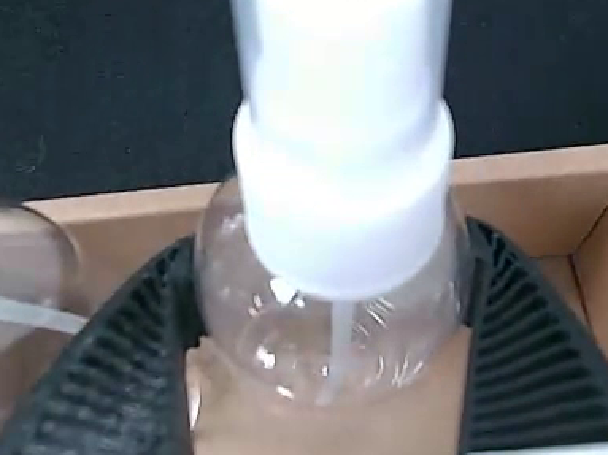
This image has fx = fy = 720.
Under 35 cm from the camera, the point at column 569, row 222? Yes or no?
Yes
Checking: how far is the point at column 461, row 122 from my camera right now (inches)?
8.6
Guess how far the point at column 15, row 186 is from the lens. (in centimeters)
21.9
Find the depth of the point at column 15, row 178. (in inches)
8.7
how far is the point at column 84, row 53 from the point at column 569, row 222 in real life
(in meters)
0.159
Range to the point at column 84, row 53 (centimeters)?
23.4
